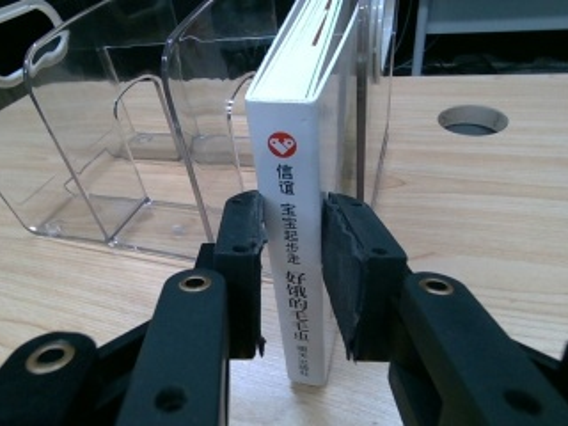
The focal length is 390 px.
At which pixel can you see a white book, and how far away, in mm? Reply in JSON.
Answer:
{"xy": [290, 149], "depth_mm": 85}

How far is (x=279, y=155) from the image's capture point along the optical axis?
0.086 m

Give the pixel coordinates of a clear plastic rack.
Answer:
(89, 134)

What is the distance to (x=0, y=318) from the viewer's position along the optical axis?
0.710 ft

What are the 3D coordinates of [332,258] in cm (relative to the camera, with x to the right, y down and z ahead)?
(1.1, 1.1, 9.2)

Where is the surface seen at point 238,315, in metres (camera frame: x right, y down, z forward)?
(-0.009, 0.021, 0.078)

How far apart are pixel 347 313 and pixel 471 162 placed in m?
0.228

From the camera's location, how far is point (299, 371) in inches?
6.37

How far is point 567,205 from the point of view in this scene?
23.1 cm

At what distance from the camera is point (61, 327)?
0.679ft

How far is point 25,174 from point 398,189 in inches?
10.11

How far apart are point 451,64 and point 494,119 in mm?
1758

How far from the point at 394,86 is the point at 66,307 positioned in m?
0.333

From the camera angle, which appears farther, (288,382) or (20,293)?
(20,293)

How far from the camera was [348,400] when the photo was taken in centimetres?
16.2

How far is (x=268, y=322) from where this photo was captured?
194 millimetres

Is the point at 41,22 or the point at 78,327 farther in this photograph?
the point at 41,22

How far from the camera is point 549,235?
0.708 feet

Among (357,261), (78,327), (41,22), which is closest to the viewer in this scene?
(357,261)
